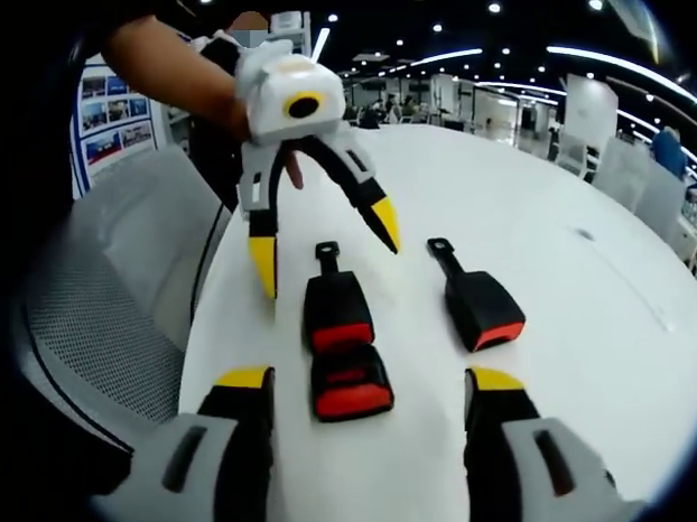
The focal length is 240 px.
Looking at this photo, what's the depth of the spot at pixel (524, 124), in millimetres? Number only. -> 3575
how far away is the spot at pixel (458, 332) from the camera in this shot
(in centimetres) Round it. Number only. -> 18
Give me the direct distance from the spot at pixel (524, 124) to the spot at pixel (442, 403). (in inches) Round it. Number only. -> 241
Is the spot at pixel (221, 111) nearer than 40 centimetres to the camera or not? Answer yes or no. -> Yes.
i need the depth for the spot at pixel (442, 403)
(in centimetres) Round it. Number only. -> 13
